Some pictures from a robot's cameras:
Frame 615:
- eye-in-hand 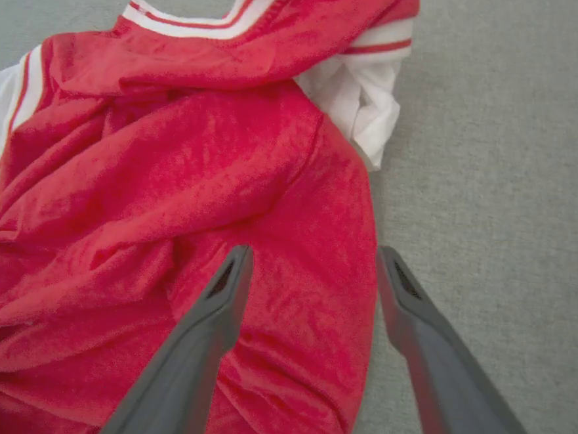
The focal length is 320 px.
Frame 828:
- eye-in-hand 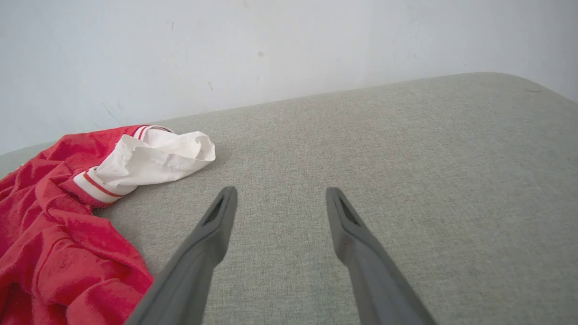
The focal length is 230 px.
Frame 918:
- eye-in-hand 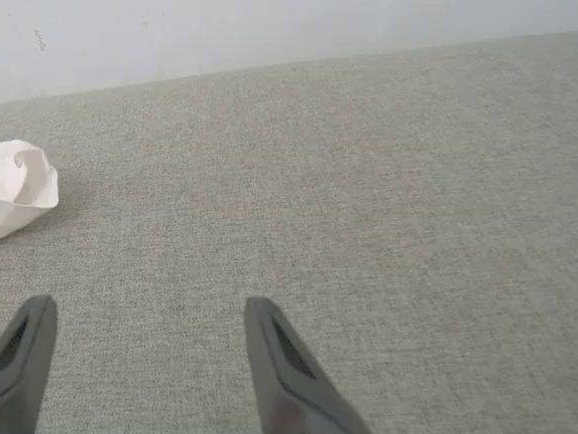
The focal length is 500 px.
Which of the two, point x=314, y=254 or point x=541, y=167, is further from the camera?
point x=541, y=167
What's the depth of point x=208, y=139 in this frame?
28.3 centimetres
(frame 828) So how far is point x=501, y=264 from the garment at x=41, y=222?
33.6 centimetres
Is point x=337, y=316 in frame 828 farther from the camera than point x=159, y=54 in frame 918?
no
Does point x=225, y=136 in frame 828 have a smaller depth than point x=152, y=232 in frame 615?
no
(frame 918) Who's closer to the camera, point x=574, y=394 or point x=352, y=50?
point x=574, y=394
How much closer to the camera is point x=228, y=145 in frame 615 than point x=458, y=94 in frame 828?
16.2 centimetres
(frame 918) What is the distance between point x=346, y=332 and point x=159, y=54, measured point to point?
39.6 centimetres
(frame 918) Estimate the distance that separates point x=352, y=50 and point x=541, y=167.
30.3 centimetres
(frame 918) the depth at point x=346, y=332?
18.4 centimetres
